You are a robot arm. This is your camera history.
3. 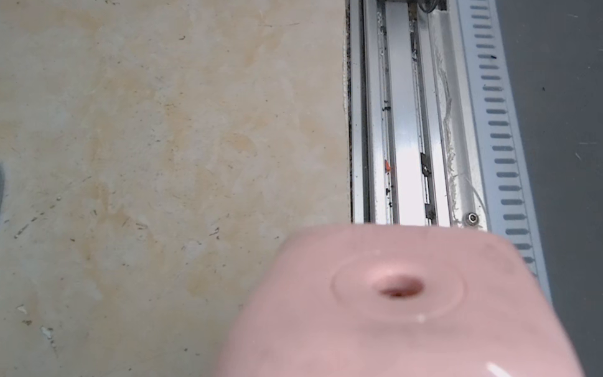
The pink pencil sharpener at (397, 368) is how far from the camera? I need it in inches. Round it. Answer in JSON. {"result_in": 2}
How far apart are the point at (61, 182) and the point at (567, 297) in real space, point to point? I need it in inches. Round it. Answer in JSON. {"result_in": 14}
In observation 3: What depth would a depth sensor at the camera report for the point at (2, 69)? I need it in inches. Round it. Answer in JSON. {"result_in": 14}
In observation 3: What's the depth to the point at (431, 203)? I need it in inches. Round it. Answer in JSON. {"result_in": 12}
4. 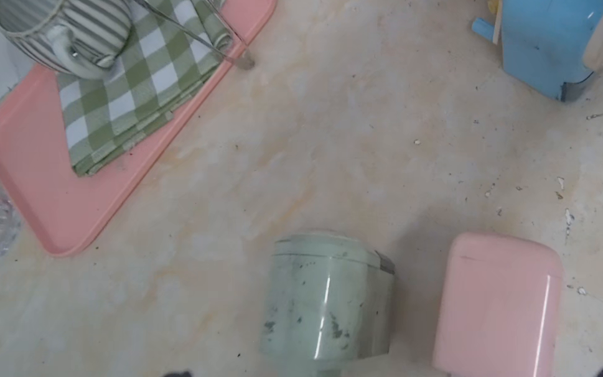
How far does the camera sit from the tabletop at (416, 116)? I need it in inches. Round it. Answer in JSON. {"result_in": 10}
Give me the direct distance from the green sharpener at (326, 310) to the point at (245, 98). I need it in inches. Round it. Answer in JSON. {"result_in": 7}
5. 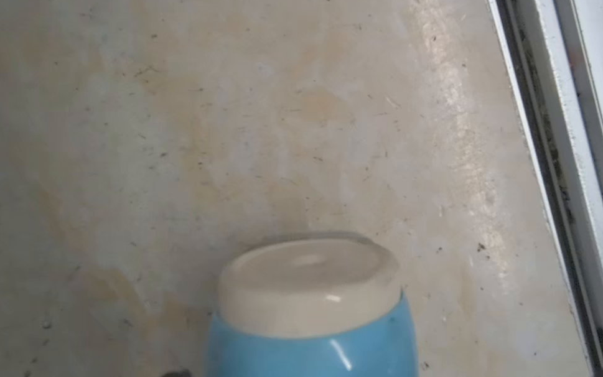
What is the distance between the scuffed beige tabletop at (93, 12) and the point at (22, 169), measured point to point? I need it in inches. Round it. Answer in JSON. {"result_in": 2}
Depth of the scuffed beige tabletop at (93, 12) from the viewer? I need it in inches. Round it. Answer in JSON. {"result_in": 7}
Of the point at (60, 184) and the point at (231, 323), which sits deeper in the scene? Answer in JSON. {"result": "point at (60, 184)"}
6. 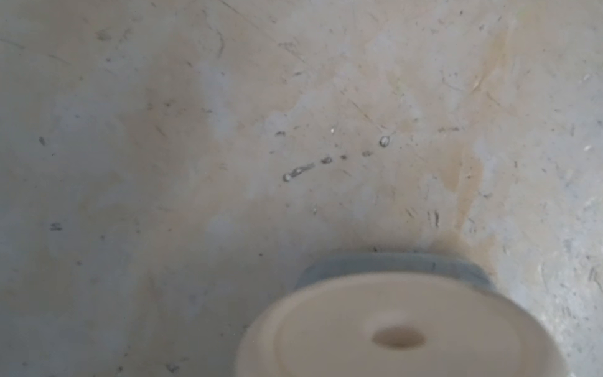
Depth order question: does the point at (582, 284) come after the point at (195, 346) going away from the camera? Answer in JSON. {"result": false}
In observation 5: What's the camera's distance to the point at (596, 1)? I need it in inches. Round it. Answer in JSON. {"result_in": 6}
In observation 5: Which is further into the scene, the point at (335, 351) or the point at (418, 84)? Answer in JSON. {"result": "point at (418, 84)"}
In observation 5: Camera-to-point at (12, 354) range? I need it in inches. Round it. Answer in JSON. {"result_in": 7}
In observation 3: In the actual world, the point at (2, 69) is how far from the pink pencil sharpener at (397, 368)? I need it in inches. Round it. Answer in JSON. {"result_in": 16}
